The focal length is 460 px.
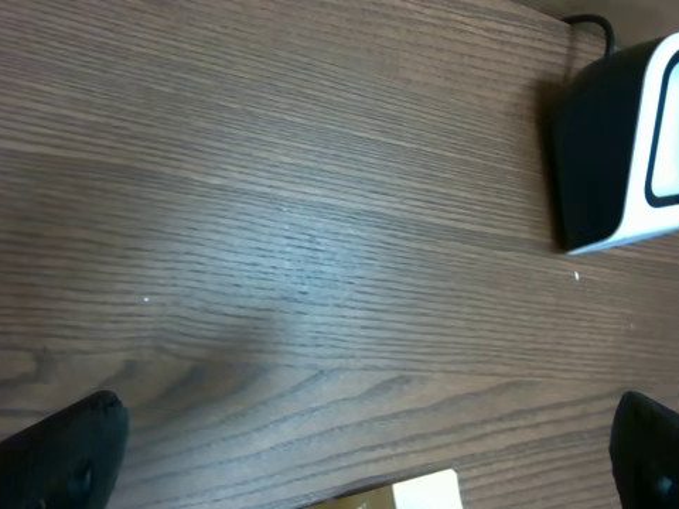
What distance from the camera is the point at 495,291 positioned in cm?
28.8

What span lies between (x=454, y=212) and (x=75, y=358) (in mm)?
215

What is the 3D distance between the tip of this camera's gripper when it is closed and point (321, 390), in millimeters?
158

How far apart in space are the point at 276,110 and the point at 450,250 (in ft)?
0.426

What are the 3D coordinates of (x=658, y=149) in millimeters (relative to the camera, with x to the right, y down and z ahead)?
(174, -58, 240)

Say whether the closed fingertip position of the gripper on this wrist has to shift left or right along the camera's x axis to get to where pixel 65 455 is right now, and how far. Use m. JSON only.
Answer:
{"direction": "left", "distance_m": 0.050}

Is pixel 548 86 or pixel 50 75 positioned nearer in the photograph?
pixel 50 75

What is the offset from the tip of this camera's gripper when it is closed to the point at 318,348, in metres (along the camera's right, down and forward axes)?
(-0.015, 0.017, 0.153)

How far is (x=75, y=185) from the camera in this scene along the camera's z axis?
215 millimetres

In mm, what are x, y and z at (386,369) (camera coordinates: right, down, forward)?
(27, 66, 260)

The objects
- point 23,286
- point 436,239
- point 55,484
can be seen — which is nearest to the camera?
point 55,484

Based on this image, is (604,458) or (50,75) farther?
(50,75)

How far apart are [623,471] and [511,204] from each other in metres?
0.235

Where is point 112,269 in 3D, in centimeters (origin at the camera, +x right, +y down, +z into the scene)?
(-10.5, 0.7, 21.8)

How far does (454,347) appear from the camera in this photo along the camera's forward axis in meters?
0.276

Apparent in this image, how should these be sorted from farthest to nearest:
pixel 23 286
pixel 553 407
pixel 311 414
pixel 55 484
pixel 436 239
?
pixel 553 407
pixel 436 239
pixel 311 414
pixel 23 286
pixel 55 484

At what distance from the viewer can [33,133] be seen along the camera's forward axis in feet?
0.692

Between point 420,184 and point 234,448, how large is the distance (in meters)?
0.178

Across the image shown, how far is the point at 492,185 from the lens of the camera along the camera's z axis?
0.293m

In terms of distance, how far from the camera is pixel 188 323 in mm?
227

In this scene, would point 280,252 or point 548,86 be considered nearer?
point 280,252

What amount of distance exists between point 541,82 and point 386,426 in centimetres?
25.1

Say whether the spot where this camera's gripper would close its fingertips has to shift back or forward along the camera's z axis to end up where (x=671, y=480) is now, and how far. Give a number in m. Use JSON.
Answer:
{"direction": "back", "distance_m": 0.026}

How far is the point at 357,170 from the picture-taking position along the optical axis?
0.859ft

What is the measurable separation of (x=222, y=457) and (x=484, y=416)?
0.156m

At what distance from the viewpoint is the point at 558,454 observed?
0.976ft

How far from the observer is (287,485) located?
0.781ft
